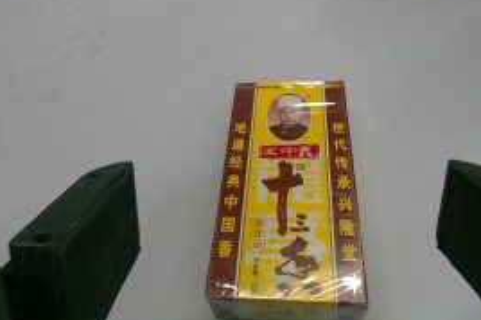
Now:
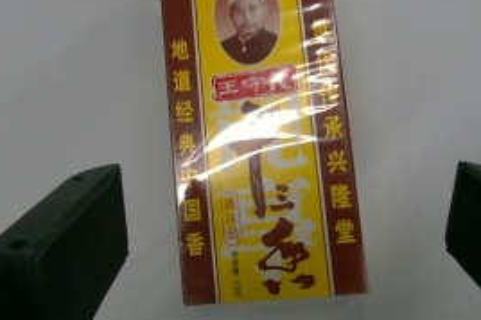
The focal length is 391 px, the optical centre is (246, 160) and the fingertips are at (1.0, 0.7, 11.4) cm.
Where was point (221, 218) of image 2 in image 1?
[250, 232]
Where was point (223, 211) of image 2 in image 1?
[252, 227]
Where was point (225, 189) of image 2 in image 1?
[256, 212]
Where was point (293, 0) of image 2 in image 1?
[321, 110]
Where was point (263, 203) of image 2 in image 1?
[285, 225]
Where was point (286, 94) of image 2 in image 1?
[310, 159]
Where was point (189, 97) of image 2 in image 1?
[241, 154]
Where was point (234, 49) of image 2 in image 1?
[277, 131]
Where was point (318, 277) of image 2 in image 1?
[325, 286]
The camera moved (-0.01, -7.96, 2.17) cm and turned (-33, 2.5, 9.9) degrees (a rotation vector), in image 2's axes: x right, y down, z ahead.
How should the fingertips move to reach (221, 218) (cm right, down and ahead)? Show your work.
Match in image 1: (250, 232)
Lens distortion: small
Corrected for the turn = (250, 232) rotated by (33, -2.5, -9.9) degrees = (225, -2)
Disparity in y = -2 - 218 = -220 px
Pixels from centre = -2 - 160 = -162 px
Depth = (focal length * move down - pixels from centre * move ahead) / disparity = (391 * (-7.96) - (-162) * 2.17) / (-220) = (-3112.36 - (-351.54)) / (-220) = -2760.82 / (-220) = 12.5 cm
Right of the camera = (x - centre x) * depth / focal length = (221 - 246) * 12.5 / 391 = -0.8 cm
Down from the camera = (y - centre y) * depth / focal length = (218 - 160) * 12.5 / 391 = 1.9 cm
Offset = (right, down, depth) - fingertips = (-0.8, 1.9, 12.5) - (1.0, 0.7, 11.4) = (-1.8, 1.2, 1.1) cm
Between the fingers? maybe
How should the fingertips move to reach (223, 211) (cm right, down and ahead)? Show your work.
Match in image 1: (252, 227)
Lens distortion: small
Corrected for the turn = (252, 227) rotated by (33, -2.5, -9.9) degrees = (226, -8)
Disparity in y = -8 - 211 = -219 px
Pixels from centre = -8 - 160 = -168 px
Depth = (focal length * move down - pixels from centre * move ahead) / disparity = (391 * (-7.96) - (-168) * 2.17) / (-219) = (-3112.36 - (-364.56)) / (-219) = -2747.8 / (-219) = 12.5 cm
Right of the camera = (x - centre x) * depth / focal length = (223 - 246) * 12.5 / 391 = -0.7 cm
Down from the camera = (y - centre y) * depth / focal length = (211 - 160) * 12.5 / 391 = 1.6 cm
Offset = (right, down, depth) - fingertips = (-0.7, 1.6, 12.5) - (1.0, 0.7, 11.4) = (-1.7, 0.9, 1.1) cm
Between the fingers? maybe
